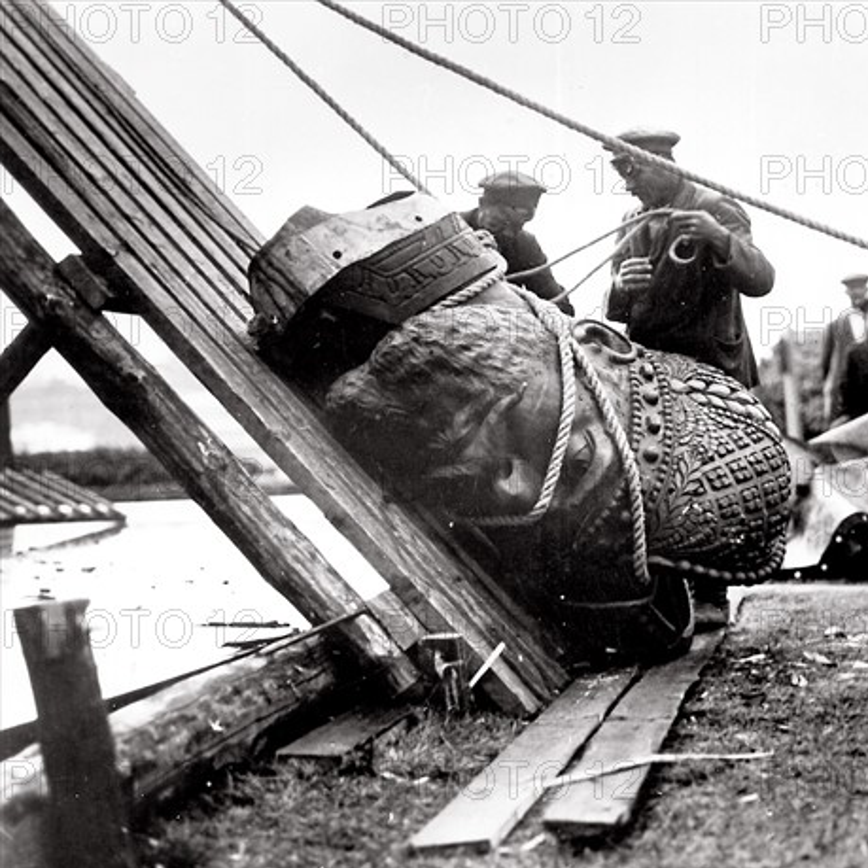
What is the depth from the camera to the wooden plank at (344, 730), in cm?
290.2
